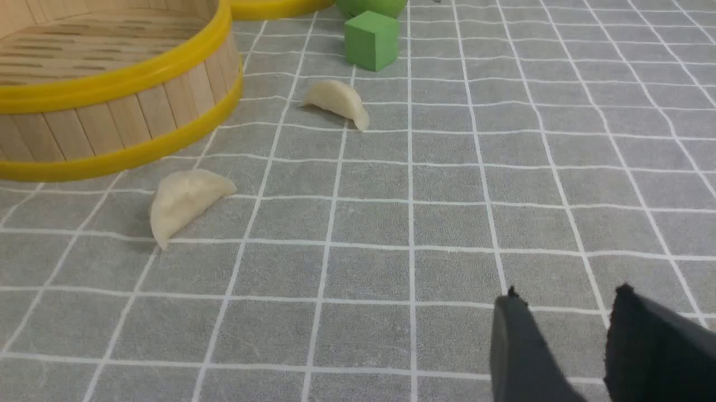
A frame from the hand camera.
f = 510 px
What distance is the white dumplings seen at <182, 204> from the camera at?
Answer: 0.287 m
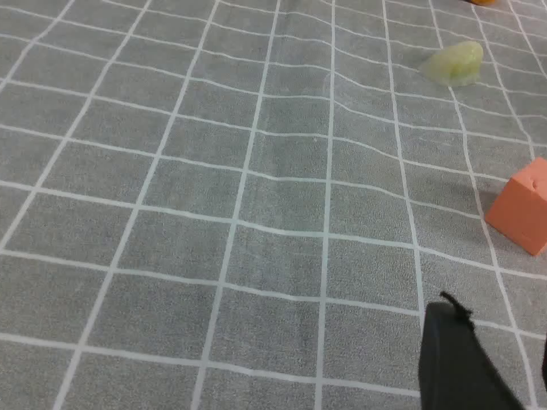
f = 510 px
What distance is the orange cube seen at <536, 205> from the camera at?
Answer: 0.266 m
